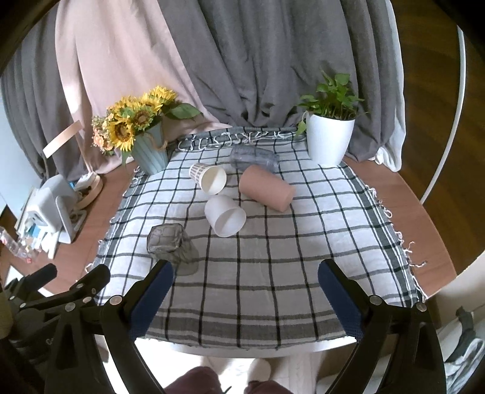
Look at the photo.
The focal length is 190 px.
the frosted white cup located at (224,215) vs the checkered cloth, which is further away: The frosted white cup.
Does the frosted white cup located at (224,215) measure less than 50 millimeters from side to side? No.
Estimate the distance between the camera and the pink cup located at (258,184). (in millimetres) 384 millimeters.
